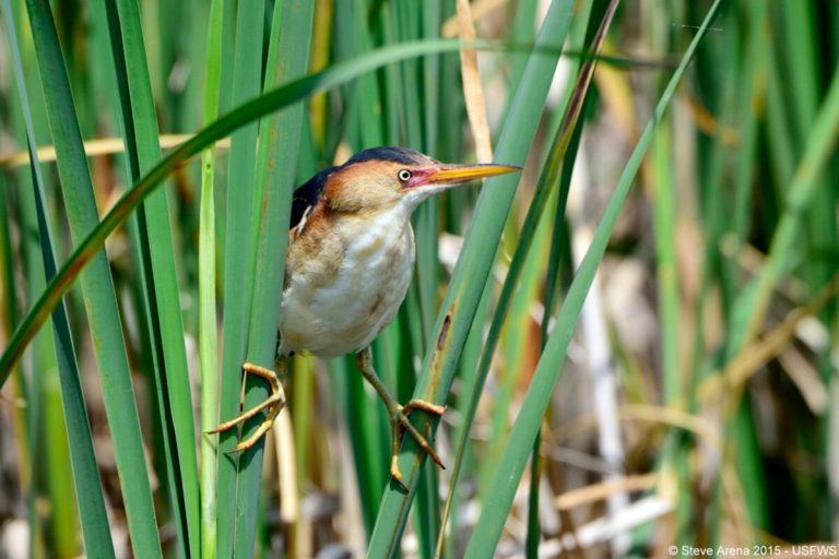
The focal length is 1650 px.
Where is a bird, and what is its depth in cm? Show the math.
Position in the image: (355, 271)
Opposite edges: (247, 448), (394, 146)
Size in pixels = √((394 - 247)² + (448 - 146)²) = 336 px
True size ≈ 15.5 cm
Distance = focal length · true size / size in pixels = 1650 · 15.5 / 336 = 76.1 cm
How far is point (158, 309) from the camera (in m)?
0.610
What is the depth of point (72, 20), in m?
0.927
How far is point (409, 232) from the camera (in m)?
0.774
